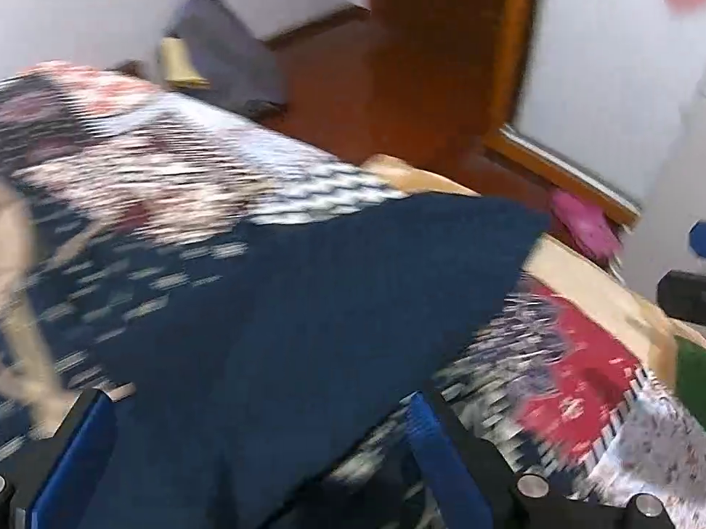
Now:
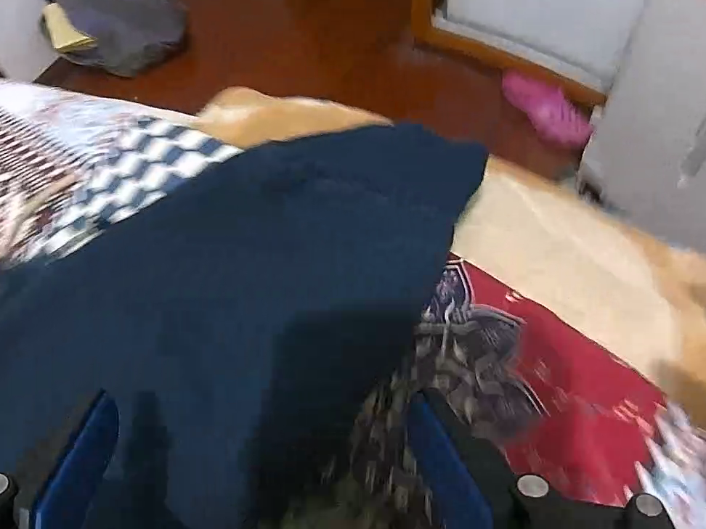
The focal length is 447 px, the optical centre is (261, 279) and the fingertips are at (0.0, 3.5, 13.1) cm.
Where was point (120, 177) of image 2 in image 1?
[314, 192]
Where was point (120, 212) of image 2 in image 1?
[317, 215]
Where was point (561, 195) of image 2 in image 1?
[587, 263]
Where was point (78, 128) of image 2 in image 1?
[267, 151]
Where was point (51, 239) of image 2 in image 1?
[251, 220]
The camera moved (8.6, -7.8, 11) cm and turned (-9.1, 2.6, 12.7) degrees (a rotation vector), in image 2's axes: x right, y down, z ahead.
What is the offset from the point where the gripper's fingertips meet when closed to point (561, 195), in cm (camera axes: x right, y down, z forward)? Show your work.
Match in image 1: (587, 263)
Lens distortion: too large to triangulate
Depth by eye ≈ 20.3 cm
Right of the camera ≈ 16.5 cm
Down from the camera ≈ -4.6 cm
Offset = (right, down, depth) - fingertips = (16.5, -4.6, 20.3) - (0.0, 3.5, 13.1) = (16.5, -8.1, 7.2) cm
Between the fingers? no
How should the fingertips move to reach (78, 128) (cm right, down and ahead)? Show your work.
Match in image 1: (267, 151)
Lens distortion: too large to triangulate
Depth by eye ≈ 28.9 cm
Right of the camera ≈ -13.2 cm
Down from the camera ≈ -10.8 cm
Offset = (right, down, depth) - fingertips = (-13.2, -10.8, 28.9) - (0.0, 3.5, 13.1) = (-13.2, -14.3, 15.8) cm
Between the fingers? no
